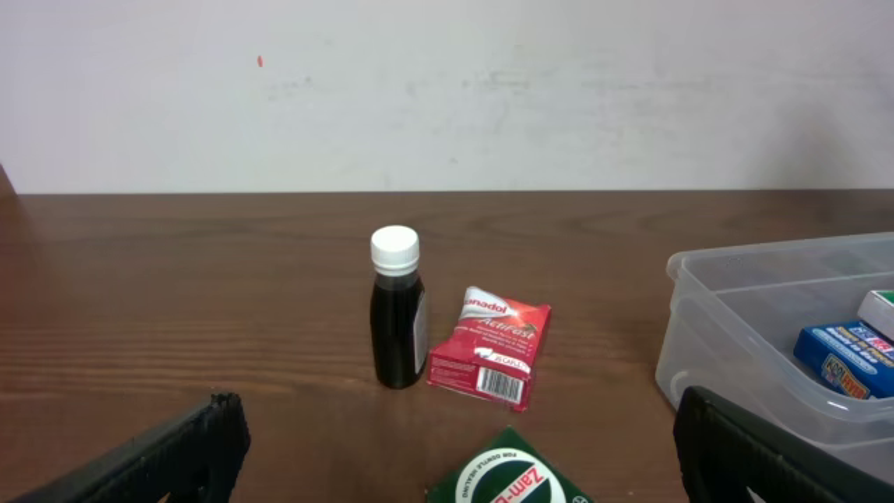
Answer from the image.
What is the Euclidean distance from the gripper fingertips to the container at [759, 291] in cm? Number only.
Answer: 31.0
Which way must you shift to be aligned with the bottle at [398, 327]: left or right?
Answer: left
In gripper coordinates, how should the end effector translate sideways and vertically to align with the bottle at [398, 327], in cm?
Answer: left: 3.3 and down: 10.0
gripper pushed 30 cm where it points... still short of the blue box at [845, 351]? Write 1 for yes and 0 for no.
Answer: 0
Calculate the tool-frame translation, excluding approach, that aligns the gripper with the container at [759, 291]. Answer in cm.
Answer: right: 21.7 and down: 9.1
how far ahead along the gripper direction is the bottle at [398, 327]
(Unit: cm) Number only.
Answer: 17.1
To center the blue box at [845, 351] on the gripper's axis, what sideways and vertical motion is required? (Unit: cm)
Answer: right: 27.1 and down: 12.4
